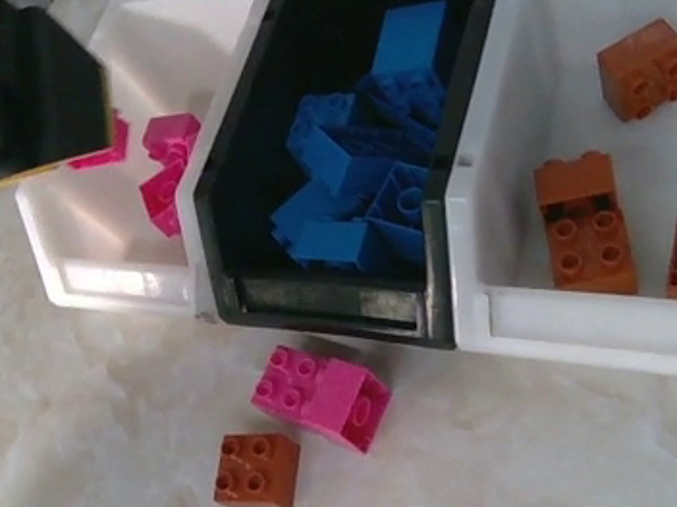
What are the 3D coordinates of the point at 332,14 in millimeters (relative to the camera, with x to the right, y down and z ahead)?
(-3, -122, 404)

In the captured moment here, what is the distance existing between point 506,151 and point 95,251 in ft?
0.832

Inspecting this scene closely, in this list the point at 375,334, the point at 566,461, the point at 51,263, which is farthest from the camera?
the point at 51,263

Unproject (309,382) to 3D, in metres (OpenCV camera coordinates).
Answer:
(-0.013, 0.059, 0.343)

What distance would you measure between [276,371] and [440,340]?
0.084m

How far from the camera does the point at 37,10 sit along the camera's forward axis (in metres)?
0.279

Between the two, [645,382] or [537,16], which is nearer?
[645,382]

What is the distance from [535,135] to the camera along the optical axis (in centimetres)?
36.1

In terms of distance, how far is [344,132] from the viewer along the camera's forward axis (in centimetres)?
37.6

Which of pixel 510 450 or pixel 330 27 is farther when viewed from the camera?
pixel 330 27

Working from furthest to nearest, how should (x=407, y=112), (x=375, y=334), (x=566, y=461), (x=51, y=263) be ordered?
(x=51, y=263), (x=407, y=112), (x=375, y=334), (x=566, y=461)

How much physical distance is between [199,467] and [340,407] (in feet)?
0.311

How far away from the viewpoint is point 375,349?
0.362m

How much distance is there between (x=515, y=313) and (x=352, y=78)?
189 millimetres

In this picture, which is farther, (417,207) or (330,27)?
(330,27)

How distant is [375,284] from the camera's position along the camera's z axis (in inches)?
12.79

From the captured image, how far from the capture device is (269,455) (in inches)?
13.02

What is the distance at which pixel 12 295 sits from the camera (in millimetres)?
491

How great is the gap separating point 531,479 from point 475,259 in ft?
0.305

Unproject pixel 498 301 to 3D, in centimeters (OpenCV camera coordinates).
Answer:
(6.2, 1.9, 29.8)

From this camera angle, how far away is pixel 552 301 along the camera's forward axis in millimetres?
288

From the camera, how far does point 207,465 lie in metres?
0.367

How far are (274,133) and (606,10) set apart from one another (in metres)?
0.163
